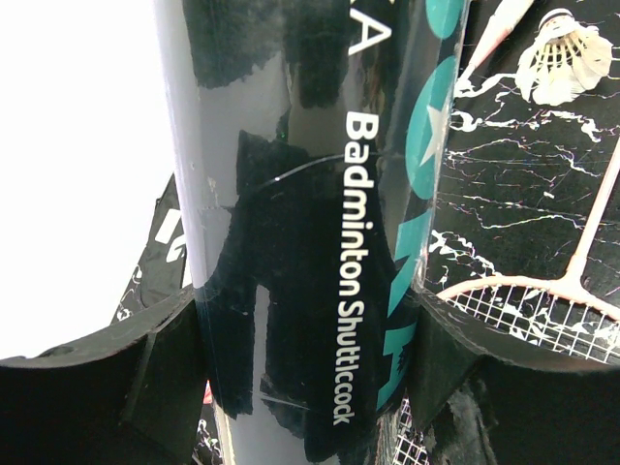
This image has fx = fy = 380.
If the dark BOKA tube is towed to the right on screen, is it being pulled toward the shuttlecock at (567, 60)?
Yes.
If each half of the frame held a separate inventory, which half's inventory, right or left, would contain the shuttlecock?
Right.
